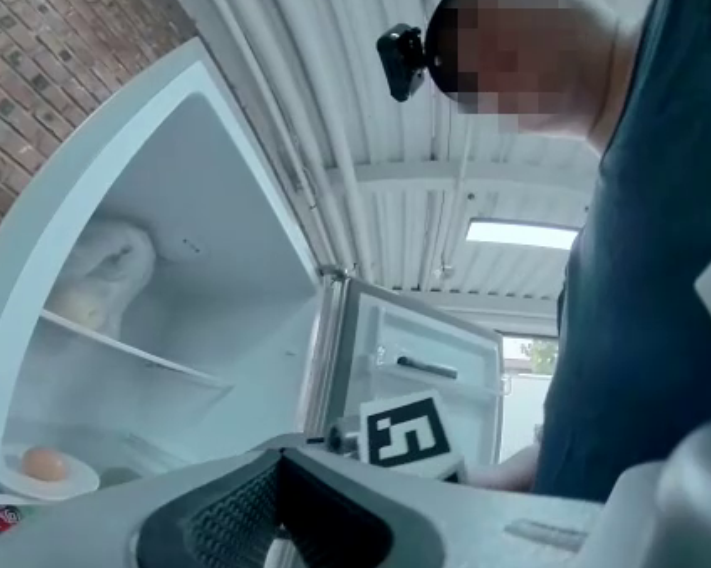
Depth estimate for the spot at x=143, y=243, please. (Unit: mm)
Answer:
306 millimetres.
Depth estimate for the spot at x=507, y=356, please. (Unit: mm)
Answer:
3246 millimetres.
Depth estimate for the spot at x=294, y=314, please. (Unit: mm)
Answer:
511 millimetres.
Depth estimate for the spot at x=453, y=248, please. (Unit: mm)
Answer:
2683 millimetres.
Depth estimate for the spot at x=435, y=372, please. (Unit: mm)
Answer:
466 millimetres.
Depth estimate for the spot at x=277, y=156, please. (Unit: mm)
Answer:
1553 millimetres.
